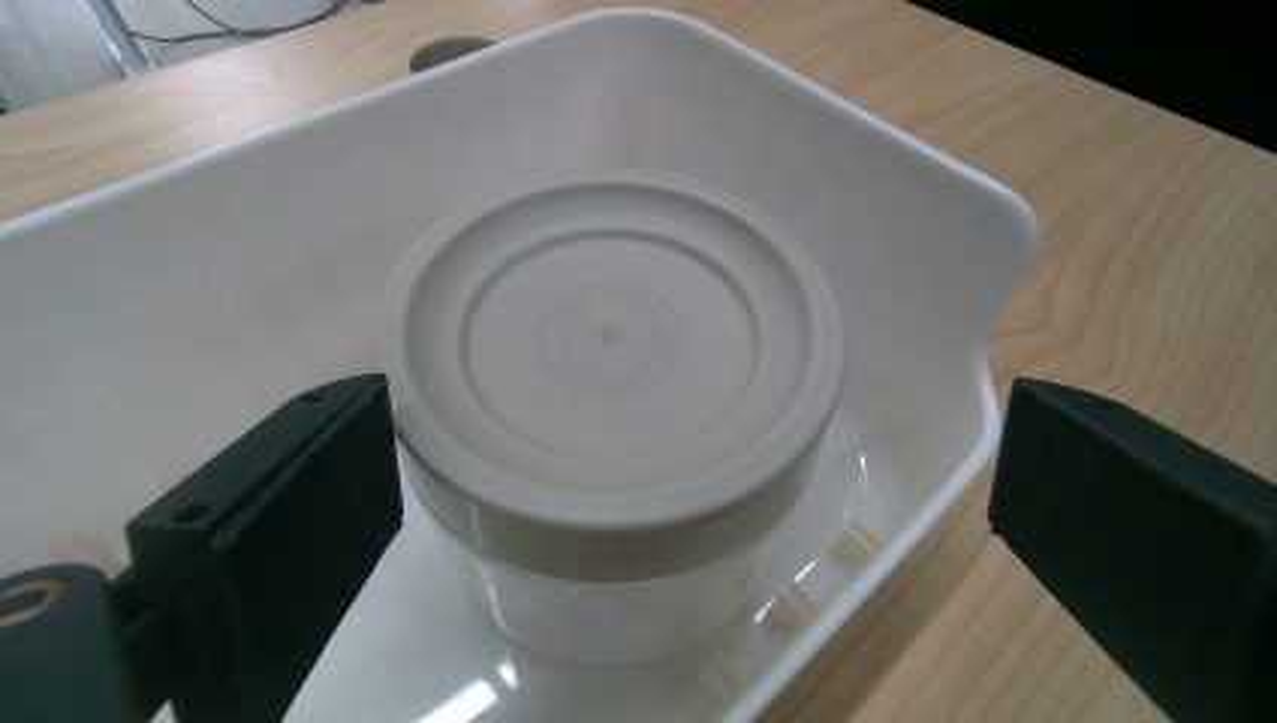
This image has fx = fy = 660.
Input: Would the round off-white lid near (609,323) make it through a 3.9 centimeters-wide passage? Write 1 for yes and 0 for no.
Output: 0
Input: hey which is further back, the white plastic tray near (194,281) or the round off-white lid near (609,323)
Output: The white plastic tray
